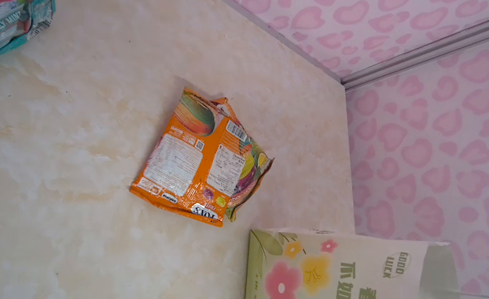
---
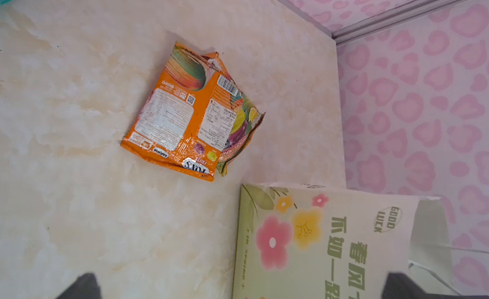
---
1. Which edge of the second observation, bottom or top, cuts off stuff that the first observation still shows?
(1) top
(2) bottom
1
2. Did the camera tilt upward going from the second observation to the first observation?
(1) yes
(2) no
1
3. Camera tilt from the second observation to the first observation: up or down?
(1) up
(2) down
1
